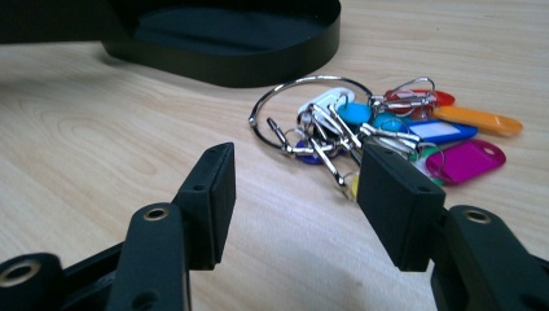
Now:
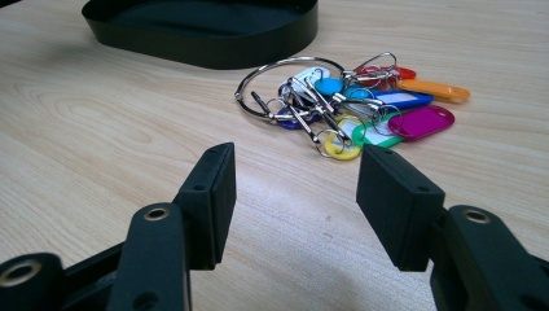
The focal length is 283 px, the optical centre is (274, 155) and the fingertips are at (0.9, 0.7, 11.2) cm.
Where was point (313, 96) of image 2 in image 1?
[338, 127]
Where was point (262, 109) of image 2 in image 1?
[280, 141]
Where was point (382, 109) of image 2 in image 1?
[420, 147]
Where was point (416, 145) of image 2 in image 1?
[460, 191]
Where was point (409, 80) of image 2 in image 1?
[448, 108]
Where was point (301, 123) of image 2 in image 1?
[324, 161]
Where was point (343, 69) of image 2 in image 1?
[371, 93]
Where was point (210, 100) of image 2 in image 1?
[221, 125]
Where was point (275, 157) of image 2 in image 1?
[294, 200]
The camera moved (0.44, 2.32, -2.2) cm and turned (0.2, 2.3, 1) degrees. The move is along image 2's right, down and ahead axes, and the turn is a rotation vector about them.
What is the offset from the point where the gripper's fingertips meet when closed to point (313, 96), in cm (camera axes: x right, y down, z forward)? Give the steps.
In image 1: (338, 127)
Lens distortion: small
Corrected for the turn = (338, 127) rotated by (-0.2, -2.3, -1) degrees = (326, 127)
Parallax in y = 127 − 96 = 31 px
Pixels from centre = 127 − 155 = -28 px
Depth = (focal length × move down − pixels from centre × move ahead) / parallax = (283 × 2.32 − (-28) × (-2.2)) / 31 = (656.56 − 61.6) / 31 = 594.96 / 31 = 19.2 cm
Right of the camera = (x − centre x) × depth / focal length = (313 − 274) × 19.2 / 283 = 2.6 cm
Down from the camera = (y − centre y) × depth / focal length = (96 − 155) × 19.2 / 283 = -4.0 cm
From the fingertips = (right, down, depth) − fingertips = (2.6, -4.0, 19.2) − (0.9, 0.7, 11.2) = (1.7, -4.7, 8.0) cm
Between the fingers? no
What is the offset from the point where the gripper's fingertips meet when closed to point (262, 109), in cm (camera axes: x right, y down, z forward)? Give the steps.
In image 1: (280, 141)
Lens distortion: small
Corrected for the turn = (280, 141) rotated by (-0.2, -2.3, -1) degrees = (268, 142)
Parallax in y = 142 − 109 = 33 px
Pixels from centre = 142 − 155 = -13 px
Depth = (focal length × move down − pixels from centre × move ahead) / parallax = (283 × 2.32 − (-13) × (-2.2)) / 33 = (656.56 − 28.6) / 33 = 627.96 / 33 = 19.0 cm
Right of the camera = (x − centre x) × depth / focal length = (262 − 274) × 19.0 / 283 = -0.8 cm
Down from the camera = (y − centre y) × depth / focal length = (109 − 155) × 19.0 / 283 = -3.1 cm
From the fingertips = (right, down, depth) − fingertips = (-0.8, -3.1, 19.0) − (0.9, 0.7, 11.2) = (-1.7, -3.8, 7.8) cm
Between the fingers? no
